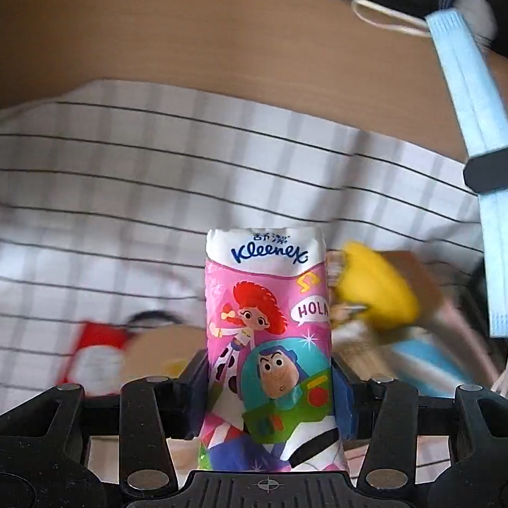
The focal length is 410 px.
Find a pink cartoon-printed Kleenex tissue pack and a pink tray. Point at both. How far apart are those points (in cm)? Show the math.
Pink cartoon-printed Kleenex tissue pack: at (268, 334), depth ≈ 13.1 cm
Pink tray: at (461, 334), depth ≈ 35.4 cm
Difference in the image plane ≈ 18.0 cm
Depth difference = 35.4 - 13.1 = 22.3 cm
Distance = √(difference in the image plane² + depth difference²) = √(18.0² + 22.3²) = 28.7 cm
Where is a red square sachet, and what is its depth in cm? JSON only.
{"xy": [95, 362], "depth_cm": 31.2}
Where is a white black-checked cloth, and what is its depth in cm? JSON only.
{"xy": [136, 188], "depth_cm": 38.1}
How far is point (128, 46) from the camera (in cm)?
34.8
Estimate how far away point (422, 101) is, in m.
0.422
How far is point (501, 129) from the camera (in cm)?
18.7
